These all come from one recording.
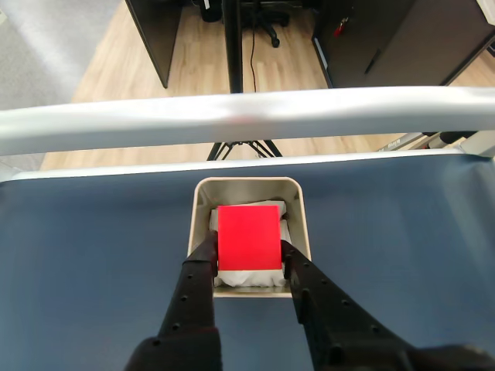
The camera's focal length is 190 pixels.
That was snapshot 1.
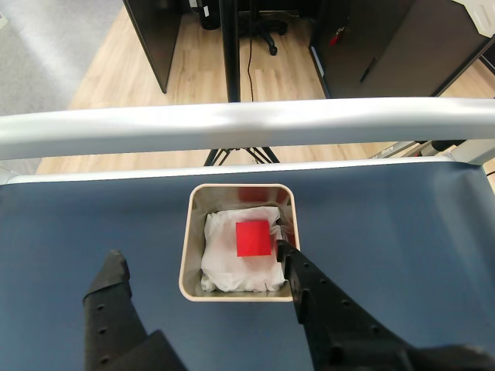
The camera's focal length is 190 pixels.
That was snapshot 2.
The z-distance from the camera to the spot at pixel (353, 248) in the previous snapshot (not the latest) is 8.6 in.
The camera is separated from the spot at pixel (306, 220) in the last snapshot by 9.3 in.
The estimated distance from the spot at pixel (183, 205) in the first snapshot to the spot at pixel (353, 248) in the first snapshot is 8.2 in.
